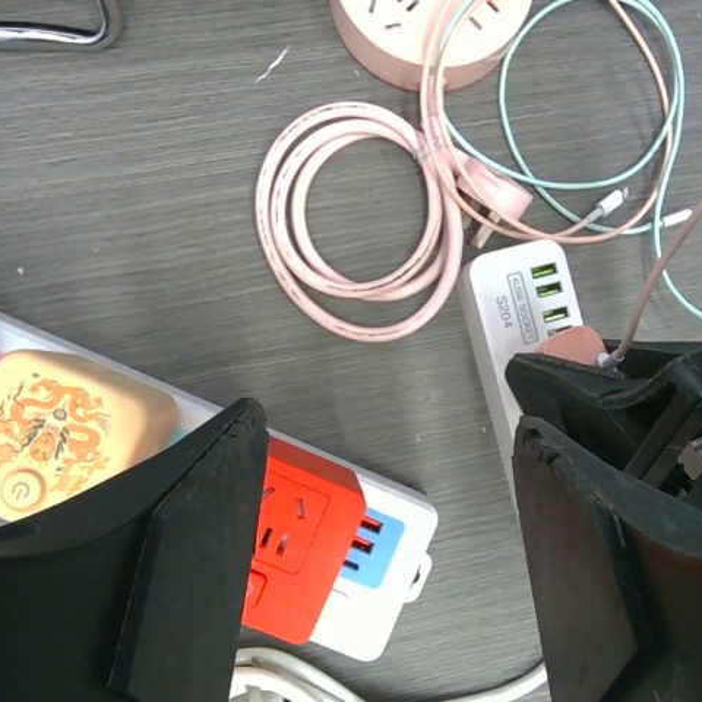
Q1. Sweeping the orange plug adapter at (310,515) farther from the white power strip at (518,288): fingers go on which side of the orange plug adapter at (310,515), right or left, in the camera view?
A1. Right

Q2. For someone standing across from the camera and looking straight back at it, is the white power strip at (518,288) to the left or right of the orange plug adapter at (310,515)?
A2. Left

Q3. Trimming the image upward from its lower edge, which of the white power strip at (518,288) or the orange plug adapter at (310,515) is the first to be trimmed off?
A3. The orange plug adapter

